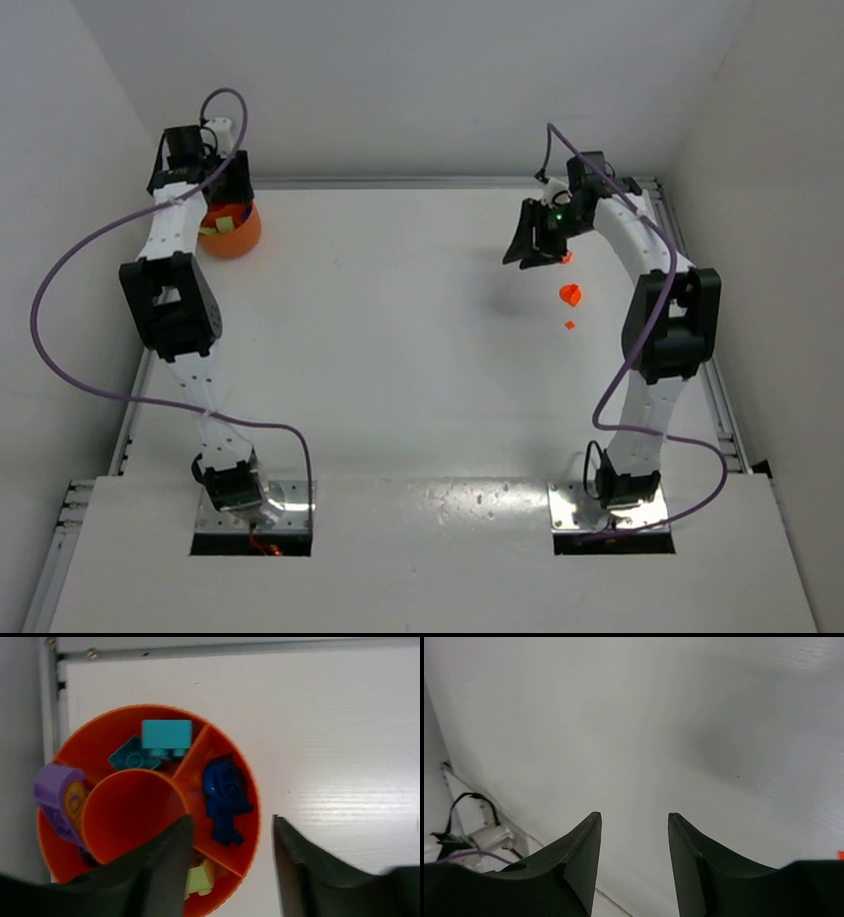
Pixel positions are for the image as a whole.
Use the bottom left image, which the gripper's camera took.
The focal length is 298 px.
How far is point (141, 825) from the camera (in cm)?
24.8
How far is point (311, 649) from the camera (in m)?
0.295
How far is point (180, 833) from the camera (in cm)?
11.8
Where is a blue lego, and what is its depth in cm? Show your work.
Pixel: (224, 797)
Opposite edges: (217, 758), (238, 844)
Apparent size = sqrt((238 - 217)^2 + (844 - 758)^2) = 89 px
True size ≈ 7.1 cm
Depth = focal length * true size / apparent size = 298 * 7.1 / 89 = 23.8 cm
